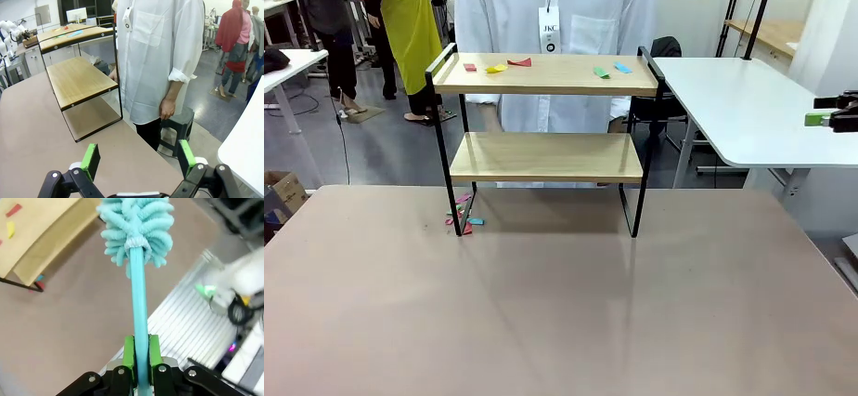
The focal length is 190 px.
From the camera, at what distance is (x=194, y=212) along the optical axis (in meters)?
0.842

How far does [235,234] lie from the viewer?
1.843 m

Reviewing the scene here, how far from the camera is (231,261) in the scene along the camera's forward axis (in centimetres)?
181.1

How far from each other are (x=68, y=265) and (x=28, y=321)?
292 mm

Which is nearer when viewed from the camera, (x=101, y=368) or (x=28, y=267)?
(x=28, y=267)

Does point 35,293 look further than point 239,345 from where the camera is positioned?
No

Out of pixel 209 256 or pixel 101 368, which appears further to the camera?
pixel 209 256

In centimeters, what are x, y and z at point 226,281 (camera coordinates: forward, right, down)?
(78.4, 43.0, -6.8)

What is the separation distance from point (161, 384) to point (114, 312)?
0.678m

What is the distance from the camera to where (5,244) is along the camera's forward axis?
1.286 ft

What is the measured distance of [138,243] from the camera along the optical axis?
0.405 ft

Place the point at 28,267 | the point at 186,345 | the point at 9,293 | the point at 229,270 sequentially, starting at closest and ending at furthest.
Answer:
1. the point at 28,267
2. the point at 9,293
3. the point at 229,270
4. the point at 186,345

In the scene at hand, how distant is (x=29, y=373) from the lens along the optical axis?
27.37 inches

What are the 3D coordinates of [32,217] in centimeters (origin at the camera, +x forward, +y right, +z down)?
(40.4, -25.0, -20.0)

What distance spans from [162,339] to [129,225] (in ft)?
2.846

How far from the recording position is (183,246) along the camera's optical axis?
0.823 meters

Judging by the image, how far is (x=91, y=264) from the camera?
759 mm

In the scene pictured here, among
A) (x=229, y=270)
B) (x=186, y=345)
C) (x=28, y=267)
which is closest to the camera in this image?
(x=28, y=267)

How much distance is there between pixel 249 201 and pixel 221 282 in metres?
1.192

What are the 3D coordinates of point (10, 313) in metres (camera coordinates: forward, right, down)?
(0.696, -0.524, 0.076)

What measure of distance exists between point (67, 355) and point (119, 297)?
326 mm

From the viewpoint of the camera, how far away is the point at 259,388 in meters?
0.860

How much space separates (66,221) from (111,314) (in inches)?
15.66
